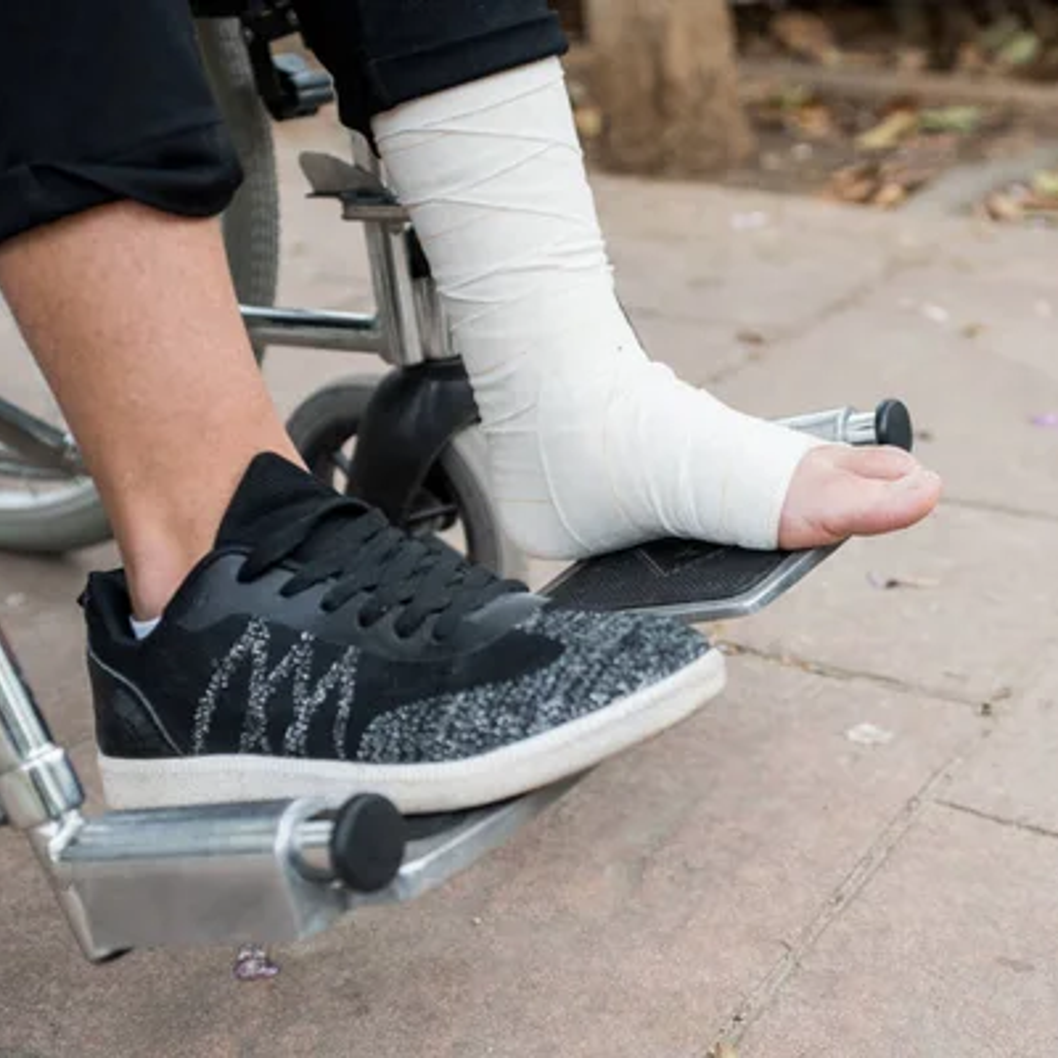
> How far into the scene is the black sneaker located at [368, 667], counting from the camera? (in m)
1.21 meters
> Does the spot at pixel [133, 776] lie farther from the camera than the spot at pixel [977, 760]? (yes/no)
no
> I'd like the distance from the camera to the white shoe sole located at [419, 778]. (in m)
1.19 meters
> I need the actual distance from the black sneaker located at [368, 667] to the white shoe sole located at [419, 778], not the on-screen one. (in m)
0.06 meters
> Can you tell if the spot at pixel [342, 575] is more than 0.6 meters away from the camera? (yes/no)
yes
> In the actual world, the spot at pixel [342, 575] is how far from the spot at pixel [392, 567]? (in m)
0.02 meters
